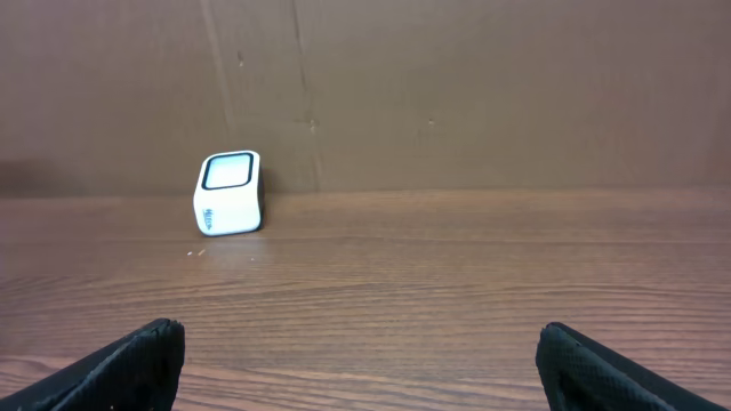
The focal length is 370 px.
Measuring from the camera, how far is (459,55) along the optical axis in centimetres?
53.1

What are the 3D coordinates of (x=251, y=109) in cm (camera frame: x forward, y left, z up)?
(60.8, 18.1, 15.6)

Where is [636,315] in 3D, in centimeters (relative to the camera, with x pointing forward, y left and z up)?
(33.7, -25.2, -10.3)

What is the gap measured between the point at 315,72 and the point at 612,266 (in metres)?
0.470

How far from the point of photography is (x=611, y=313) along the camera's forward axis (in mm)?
342

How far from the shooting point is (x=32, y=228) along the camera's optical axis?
0.604 metres

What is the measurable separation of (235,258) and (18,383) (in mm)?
224

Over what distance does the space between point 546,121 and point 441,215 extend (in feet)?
0.701

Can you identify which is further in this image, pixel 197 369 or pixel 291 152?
pixel 291 152

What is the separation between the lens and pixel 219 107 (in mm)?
615

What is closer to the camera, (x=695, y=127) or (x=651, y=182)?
(x=695, y=127)

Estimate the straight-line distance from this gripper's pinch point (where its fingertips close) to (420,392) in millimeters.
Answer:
224

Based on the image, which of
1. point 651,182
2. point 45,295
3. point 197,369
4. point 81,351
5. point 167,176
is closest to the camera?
point 197,369

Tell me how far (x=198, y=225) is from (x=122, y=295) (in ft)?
0.548

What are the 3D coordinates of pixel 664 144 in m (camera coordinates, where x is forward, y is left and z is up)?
(0.543, -0.447, 0.088)

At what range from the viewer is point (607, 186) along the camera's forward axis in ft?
1.909

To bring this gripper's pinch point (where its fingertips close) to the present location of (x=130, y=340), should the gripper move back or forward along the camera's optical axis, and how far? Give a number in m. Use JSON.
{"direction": "back", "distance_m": 0.018}

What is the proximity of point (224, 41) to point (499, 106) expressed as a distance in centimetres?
43.0

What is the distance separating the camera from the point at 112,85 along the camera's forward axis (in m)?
0.625

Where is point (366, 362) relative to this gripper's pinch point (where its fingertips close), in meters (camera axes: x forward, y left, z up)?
(0.220, -0.003, -0.100)

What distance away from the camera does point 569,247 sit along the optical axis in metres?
0.445

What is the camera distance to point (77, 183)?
2.383 feet

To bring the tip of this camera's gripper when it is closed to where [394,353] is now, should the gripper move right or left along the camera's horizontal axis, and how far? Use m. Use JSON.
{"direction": "right", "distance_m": 0.028}

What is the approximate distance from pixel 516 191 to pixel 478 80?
0.613 ft

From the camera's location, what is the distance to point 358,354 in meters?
0.323

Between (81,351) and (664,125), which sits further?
(664,125)

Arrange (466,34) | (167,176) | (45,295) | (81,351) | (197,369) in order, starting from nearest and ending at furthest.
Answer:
(197,369) → (81,351) → (45,295) → (466,34) → (167,176)
